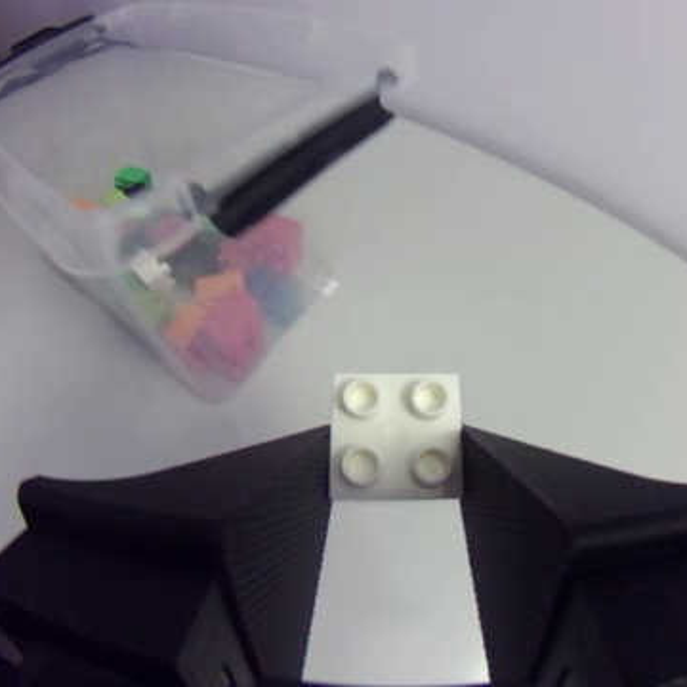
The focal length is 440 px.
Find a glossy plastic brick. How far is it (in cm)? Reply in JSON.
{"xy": [395, 411], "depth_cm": 9.6}
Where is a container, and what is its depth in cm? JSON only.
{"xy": [121, 126], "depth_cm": 42.3}
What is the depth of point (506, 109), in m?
0.431
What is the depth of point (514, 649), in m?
0.056
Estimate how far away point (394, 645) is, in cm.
18.4
